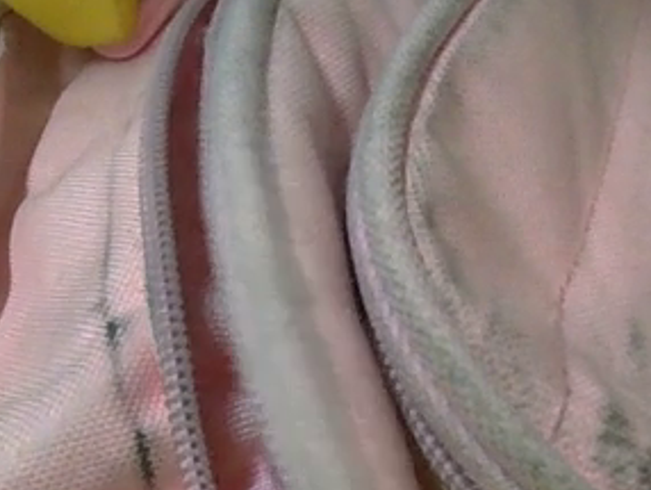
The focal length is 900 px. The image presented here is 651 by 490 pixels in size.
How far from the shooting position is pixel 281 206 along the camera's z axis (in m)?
0.10

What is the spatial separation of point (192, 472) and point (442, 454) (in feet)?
0.10

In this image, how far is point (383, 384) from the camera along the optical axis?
0.09m

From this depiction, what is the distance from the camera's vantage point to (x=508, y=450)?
87 mm

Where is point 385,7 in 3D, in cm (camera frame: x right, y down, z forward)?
(1.0, -3.5, 14.2)

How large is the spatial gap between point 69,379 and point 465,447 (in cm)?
5.1

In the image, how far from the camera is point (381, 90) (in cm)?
12.6

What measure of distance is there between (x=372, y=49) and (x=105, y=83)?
0.06m

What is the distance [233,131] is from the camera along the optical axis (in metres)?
0.11

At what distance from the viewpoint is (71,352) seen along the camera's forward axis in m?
0.12

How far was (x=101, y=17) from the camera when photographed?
0.16 meters

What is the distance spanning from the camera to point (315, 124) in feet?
0.39

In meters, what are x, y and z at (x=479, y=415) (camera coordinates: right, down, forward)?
(0.016, 0.017, 0.089)

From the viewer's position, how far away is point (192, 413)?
10.2 centimetres

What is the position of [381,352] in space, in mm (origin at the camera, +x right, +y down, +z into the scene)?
(6, 12, 97)
